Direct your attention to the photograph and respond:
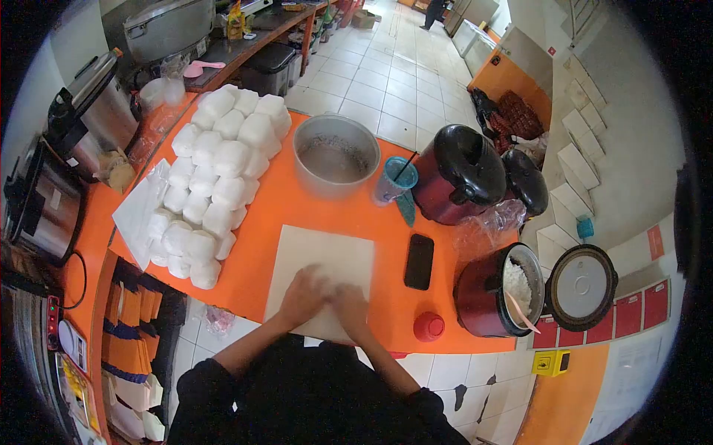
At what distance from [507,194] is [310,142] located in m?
0.667

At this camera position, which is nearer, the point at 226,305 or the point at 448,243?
the point at 226,305

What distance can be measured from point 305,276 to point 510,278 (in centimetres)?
61.5

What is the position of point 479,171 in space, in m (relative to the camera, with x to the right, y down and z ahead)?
(0.359, -0.132, 0.518)

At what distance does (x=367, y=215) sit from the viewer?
0.654 m

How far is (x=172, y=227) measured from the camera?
1.305 feet

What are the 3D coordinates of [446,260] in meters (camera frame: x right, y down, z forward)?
(0.320, 0.123, 0.651)

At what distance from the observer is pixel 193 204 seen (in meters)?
0.457

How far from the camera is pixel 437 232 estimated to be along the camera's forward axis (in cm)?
68.6

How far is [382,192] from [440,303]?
1.245 feet

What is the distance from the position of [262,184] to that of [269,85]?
113.2 cm

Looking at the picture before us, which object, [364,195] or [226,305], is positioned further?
[364,195]

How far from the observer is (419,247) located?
2.162 feet

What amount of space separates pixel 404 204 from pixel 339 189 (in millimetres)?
206

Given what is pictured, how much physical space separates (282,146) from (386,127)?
5.236ft

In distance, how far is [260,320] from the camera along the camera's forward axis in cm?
48.0

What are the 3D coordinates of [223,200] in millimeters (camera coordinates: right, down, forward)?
(-266, -46, 457)

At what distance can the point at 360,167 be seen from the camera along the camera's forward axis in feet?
2.245

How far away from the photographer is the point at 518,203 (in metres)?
0.594

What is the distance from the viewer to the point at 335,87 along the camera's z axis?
2.048 meters
